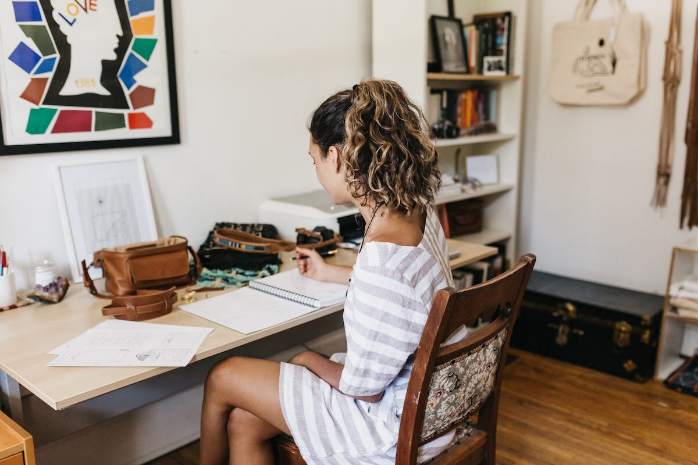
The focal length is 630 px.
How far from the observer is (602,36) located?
3072 millimetres

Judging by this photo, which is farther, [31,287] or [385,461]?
[31,287]

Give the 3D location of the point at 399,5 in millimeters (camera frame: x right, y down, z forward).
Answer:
(218, -985, 2752)

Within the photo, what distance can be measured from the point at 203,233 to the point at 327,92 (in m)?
0.85

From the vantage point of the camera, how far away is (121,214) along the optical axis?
214 cm

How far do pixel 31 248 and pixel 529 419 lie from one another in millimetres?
1967

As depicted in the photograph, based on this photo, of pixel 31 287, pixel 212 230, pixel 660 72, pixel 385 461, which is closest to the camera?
pixel 385 461

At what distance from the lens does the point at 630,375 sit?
2910 mm

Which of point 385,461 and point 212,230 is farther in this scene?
point 212,230

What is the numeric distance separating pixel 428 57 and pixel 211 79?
4.00ft

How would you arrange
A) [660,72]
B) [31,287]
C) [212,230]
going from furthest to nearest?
[660,72] > [212,230] > [31,287]

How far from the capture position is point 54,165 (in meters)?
1.98

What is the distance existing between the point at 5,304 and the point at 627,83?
2763 millimetres

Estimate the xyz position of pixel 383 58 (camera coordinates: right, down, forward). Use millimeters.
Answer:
(156, -781, 2852)

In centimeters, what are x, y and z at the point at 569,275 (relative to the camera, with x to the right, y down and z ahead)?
(123, 24, 354)

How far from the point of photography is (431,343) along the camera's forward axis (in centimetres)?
122

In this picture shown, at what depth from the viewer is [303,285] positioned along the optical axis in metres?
1.96

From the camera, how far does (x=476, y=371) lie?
55.4 inches

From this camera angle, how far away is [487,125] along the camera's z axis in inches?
132

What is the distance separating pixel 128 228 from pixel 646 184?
8.04ft

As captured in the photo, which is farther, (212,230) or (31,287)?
(212,230)

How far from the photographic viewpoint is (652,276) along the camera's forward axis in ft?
10.5

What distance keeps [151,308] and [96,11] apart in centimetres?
99
